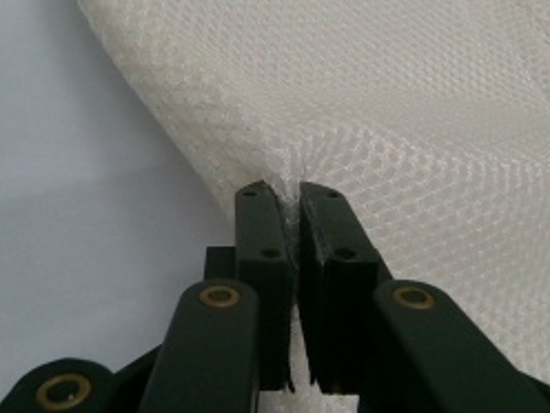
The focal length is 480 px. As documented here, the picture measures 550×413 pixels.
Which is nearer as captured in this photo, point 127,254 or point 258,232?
point 258,232

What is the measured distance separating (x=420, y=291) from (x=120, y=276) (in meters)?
0.08

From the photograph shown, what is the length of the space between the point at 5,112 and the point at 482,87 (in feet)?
0.63

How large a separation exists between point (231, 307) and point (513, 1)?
0.813 feet

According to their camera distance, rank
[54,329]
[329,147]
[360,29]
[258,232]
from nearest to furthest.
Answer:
[258,232] → [54,329] → [329,147] → [360,29]

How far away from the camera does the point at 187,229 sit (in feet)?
0.46

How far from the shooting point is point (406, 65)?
0.678 ft

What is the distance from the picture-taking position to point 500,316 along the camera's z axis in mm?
175

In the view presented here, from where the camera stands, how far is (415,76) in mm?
206

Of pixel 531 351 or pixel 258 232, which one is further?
pixel 531 351

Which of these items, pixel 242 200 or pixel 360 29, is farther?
pixel 360 29

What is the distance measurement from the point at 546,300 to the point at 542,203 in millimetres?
37

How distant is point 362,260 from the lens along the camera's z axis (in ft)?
0.27

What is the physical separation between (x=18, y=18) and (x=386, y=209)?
0.13 m

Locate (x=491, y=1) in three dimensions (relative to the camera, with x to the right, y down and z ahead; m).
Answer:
(0.105, -0.100, 0.245)

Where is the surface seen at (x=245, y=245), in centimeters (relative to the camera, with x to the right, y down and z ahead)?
(-0.5, 0.7, 8.5)

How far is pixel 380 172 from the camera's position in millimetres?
159

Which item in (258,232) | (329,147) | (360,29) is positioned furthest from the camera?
(360,29)

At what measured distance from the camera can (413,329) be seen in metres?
0.07

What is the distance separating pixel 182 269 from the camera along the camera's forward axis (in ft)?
0.45

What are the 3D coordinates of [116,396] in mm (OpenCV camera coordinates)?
(-20, 24, 59)

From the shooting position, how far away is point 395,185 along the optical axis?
160 mm

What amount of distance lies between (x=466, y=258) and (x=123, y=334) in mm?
117
